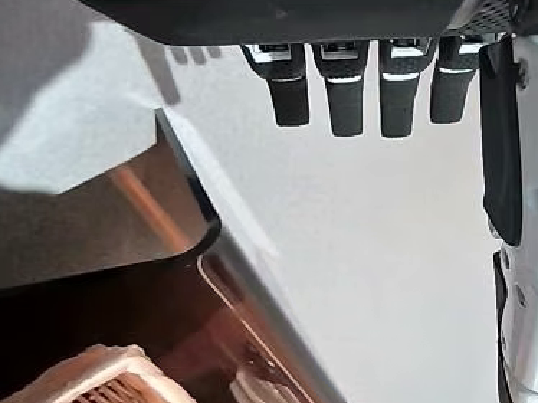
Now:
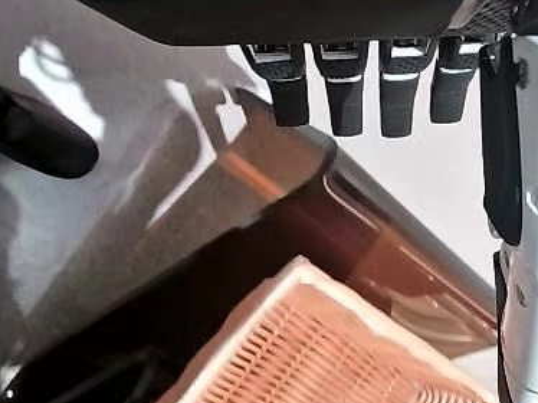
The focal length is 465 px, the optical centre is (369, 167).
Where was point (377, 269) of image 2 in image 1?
[224, 349]
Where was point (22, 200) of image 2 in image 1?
out of view
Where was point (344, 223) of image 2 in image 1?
[204, 300]
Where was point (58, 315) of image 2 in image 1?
out of view
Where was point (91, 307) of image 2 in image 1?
out of view
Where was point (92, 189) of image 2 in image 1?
out of view
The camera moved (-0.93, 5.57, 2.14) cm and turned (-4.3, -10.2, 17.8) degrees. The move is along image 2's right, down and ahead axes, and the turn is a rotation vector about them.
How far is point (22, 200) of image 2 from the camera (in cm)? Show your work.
Match in image 1: out of view, so can't triangulate
Estimated depth ≈ 54.3 cm
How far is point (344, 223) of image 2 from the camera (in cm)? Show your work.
Match in image 1: (204, 300)
Lens distortion: small
With the camera's turn undone = (204, 300) rotated by (4.3, 10.2, -17.8) degrees = (333, 288)
Disparity in y = 288 - 223 = 65 px
Pixels from centre = 288 - 167 = 121 px
Depth = (focal length · move down - pixels from centre · move ahead) / disparity = (465 · 5.57 - 121 · 2.14) / 65 = (2590.05 - 258.94) / 65 = 2331.11 / 65 = 35.9 cm
